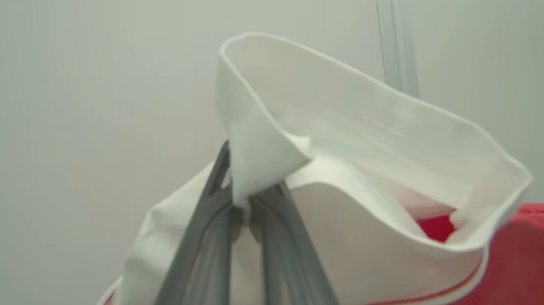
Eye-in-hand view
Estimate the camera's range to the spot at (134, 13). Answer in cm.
39.8 centimeters
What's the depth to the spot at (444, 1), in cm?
58.2 centimeters
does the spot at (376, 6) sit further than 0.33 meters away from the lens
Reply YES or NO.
YES
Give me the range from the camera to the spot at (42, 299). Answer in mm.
335 millimeters
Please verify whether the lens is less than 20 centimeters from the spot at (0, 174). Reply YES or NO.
NO
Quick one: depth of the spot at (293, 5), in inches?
18.9 inches
